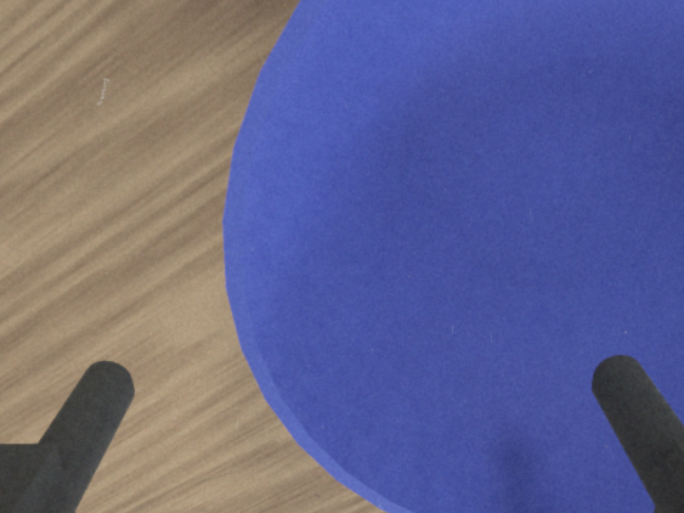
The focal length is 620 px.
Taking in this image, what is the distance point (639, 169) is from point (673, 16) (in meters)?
0.033

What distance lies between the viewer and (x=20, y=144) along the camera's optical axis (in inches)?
5.57

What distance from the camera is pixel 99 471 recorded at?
18.8 centimetres

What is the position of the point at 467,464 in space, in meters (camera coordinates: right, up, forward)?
(0.029, -0.048, 0.143)

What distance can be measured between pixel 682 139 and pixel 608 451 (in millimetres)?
75

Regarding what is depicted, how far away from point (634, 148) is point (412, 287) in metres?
0.059

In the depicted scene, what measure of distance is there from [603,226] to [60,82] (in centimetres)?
12.8

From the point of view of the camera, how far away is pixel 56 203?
14.8 cm

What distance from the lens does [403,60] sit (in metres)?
0.120

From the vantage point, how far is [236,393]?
174 mm

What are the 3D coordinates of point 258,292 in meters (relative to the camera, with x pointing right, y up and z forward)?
(-0.015, -0.006, 0.111)

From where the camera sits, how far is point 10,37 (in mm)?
131

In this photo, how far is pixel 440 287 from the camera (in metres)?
0.152

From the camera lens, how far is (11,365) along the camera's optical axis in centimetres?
17.0
